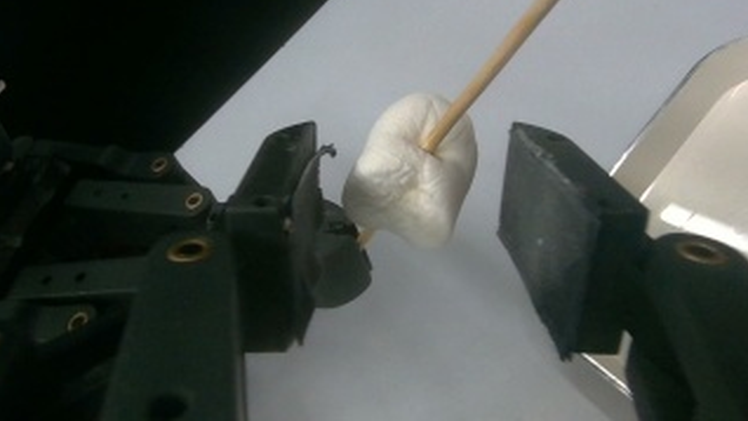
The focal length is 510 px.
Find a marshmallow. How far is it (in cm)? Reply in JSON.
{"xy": [405, 191], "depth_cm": 10.9}
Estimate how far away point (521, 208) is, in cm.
9.6
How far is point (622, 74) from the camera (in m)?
0.249
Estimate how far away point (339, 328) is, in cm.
25.1
